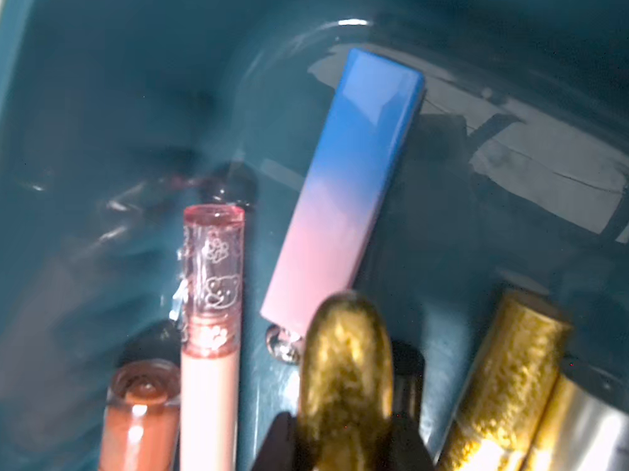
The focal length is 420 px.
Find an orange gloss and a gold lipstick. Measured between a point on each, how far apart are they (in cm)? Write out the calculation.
Orange gloss: at (147, 384), depth ≈ 13.2 cm
Gold lipstick: at (344, 418), depth ≈ 7.5 cm
Offset across the image ≈ 6.4 cm
Depth offset = 13.2 - 7.5 = 5.7 cm
Total distance = √(offset across the image² + depth offset²) = √(6.4² + 5.7²) = 8.6 cm
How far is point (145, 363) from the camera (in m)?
0.136
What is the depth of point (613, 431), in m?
0.099
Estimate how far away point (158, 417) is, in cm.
12.9
